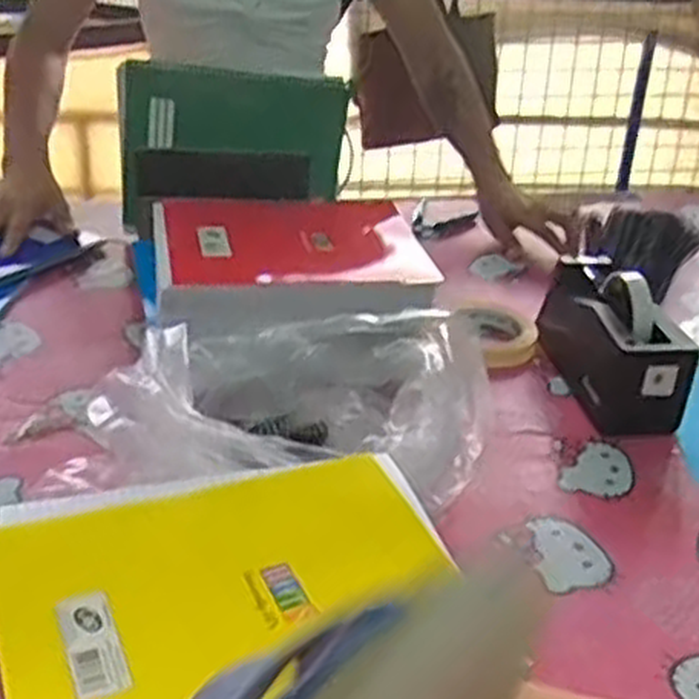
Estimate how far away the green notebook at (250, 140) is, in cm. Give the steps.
Opposite edges: (119, 144), (341, 144)
Actual size ≈ 25.9 cm
Apparent size = 341 - 119 = 222 px
Focal length ≈ 940 px
Depth = focal length * actual size / apparent size = 940 * 25.9 / 222 = 109.7 cm
